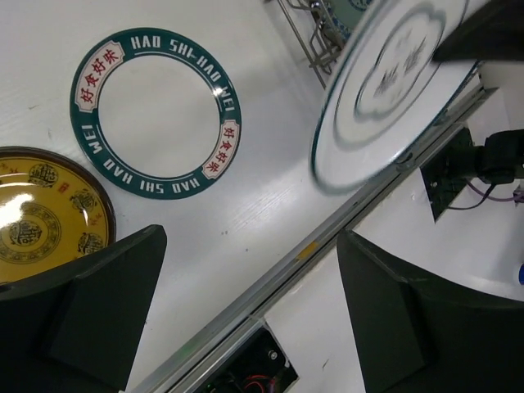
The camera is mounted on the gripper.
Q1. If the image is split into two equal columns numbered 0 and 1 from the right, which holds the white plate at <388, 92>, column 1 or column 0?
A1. column 0

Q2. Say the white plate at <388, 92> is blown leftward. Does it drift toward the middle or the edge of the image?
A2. the middle

